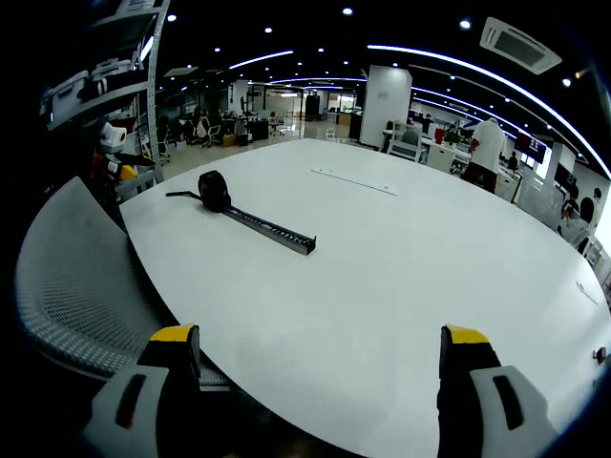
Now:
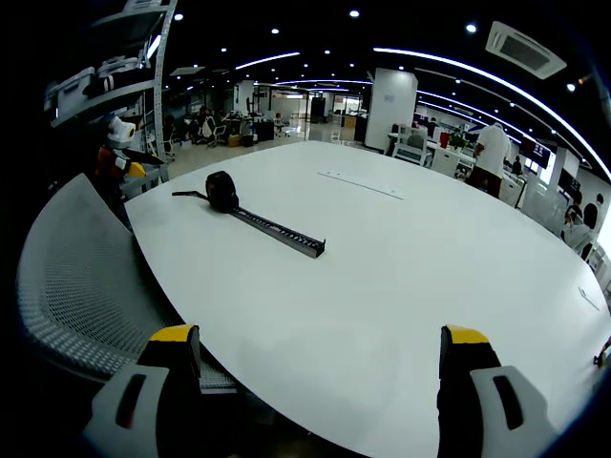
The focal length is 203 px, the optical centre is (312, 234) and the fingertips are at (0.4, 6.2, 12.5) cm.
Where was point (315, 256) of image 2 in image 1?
[306, 253]
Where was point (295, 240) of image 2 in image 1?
[286, 238]
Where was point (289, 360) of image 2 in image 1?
[283, 359]
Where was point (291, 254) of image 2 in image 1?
[284, 252]
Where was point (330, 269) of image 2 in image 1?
[323, 267]
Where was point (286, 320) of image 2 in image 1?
[279, 318]
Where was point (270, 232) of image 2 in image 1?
[262, 230]
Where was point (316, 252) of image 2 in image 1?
[307, 249]
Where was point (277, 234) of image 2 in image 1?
[268, 232]
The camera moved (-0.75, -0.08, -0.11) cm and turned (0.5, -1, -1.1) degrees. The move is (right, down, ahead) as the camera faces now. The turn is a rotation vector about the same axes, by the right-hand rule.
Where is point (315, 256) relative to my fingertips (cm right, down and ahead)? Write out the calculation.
In image 1: (306, 253)
Lens distortion: small
Without the rotation = (306, 253) rotated by (-0.5, 1, 1.1) degrees = (309, 255)
Shift in x = 309 − 315 = -6 px, too small to triangulate
Depth ≈ 33.4 cm
Right of the camera ≈ 0.4 cm
Down from the camera ≈ 3.8 cm
From the fingertips = (right, down, depth) − fingertips = (0.4, 3.8, 33.4) − (0.4, 6.2, 12.5) = (0.0, -2.4, 20.9) cm
If I closed now, would that point be between the fingertips? no
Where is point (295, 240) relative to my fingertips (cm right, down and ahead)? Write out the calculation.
In image 1: (286, 238)
Lens distortion: small
Without the rotation = (286, 238) rotated by (-0.5, 1, 1.1) degrees = (289, 239)
Shift in x = 289 − 295 = -6 px, too small to triangulate
Depth ≈ 34.9 cm
Right of the camera ≈ -2.9 cm
Down from the camera ≈ 1.2 cm
From the fingertips = (right, down, depth) − fingertips = (-2.9, 1.2, 34.9) − (0.4, 6.2, 12.5) = (-3.3, -5.0, 22.4) cm
If I closed now, would that point be between the fingertips? no
